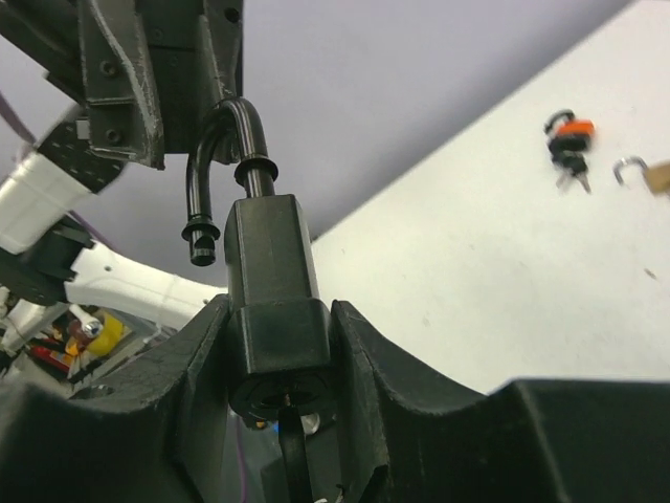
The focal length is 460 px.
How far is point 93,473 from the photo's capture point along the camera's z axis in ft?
0.16

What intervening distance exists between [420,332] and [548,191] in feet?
0.80

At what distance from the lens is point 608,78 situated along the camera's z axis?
679 millimetres

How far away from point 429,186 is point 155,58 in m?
0.58

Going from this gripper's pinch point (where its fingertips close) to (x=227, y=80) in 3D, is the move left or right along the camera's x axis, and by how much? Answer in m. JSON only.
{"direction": "left", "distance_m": 0.026}

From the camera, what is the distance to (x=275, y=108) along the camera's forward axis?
714mm

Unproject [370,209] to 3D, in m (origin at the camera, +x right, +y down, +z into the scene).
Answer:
(0.058, -0.073, 0.791)

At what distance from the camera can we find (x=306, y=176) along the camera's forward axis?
2.597 feet

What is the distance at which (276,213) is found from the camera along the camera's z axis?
0.427ft

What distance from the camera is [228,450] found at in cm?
61.4

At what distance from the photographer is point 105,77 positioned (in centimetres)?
19.6

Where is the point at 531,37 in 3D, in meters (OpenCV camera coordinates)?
(0.325, -0.357, 0.784)

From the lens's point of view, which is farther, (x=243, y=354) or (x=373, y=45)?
(x=373, y=45)

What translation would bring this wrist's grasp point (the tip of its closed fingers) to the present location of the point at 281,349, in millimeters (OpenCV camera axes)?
(5, 4, -45)

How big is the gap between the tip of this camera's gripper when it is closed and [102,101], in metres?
0.13

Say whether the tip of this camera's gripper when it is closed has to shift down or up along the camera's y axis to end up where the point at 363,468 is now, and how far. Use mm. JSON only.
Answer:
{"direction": "down", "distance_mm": 23}

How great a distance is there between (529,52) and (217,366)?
2.816 ft

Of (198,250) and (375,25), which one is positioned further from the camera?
(375,25)

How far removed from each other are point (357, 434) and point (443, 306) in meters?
0.51

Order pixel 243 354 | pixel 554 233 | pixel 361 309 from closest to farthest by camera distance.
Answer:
pixel 243 354, pixel 554 233, pixel 361 309

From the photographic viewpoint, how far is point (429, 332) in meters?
0.57

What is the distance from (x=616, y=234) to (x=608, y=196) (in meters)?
0.06

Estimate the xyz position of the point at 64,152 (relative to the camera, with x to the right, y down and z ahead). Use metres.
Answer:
(-0.211, -0.077, 0.334)

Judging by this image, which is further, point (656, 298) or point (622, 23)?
point (622, 23)

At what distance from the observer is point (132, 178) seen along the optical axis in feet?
2.31

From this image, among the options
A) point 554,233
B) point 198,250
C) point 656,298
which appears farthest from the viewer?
point 554,233

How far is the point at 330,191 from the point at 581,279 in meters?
0.44
